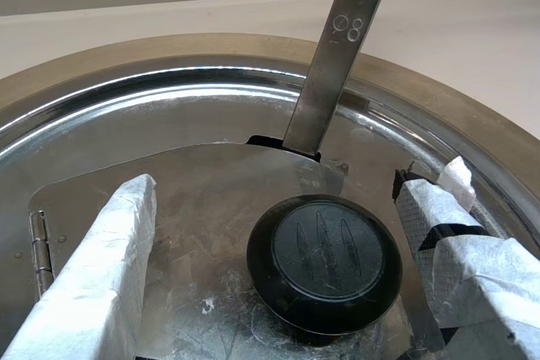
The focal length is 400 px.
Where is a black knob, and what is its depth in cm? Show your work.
Pixel: (323, 252)
Opposite edges: (269, 209), (378, 318)
Apparent size = √((378 − 269)² + (318 − 209)²) = 154 px
Actual size ≈ 4.2 cm
Depth = focal length × actual size / apparent size = 400 × 4.2 / 154 = 10.9 cm
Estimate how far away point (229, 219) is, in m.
0.143
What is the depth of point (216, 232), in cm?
14.0
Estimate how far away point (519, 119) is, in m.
0.177
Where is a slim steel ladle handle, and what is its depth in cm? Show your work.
Pixel: (334, 62)
Opposite edges: (314, 53), (350, 68)
Apparent size = √((350 − 314)² + (68 − 53)²) = 39 px
Actual size ≈ 1.4 cm
Depth = focal length × actual size / apparent size = 400 × 1.4 / 39 = 14.4 cm
